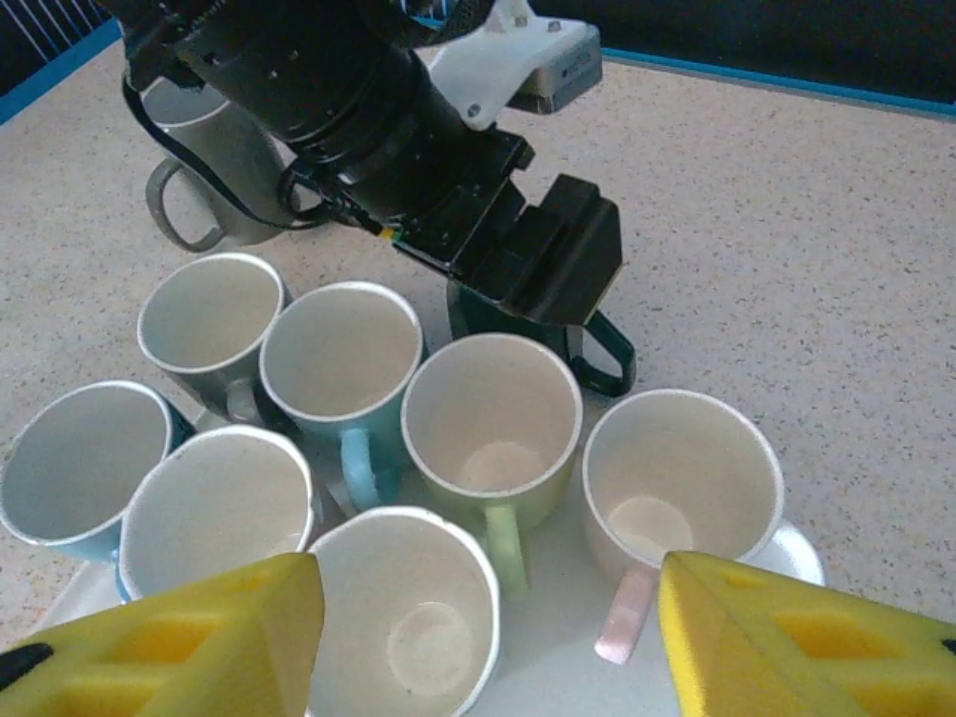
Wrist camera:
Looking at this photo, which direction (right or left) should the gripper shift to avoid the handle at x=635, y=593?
left
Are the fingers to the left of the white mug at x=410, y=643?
no
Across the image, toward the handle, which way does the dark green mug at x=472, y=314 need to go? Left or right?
right
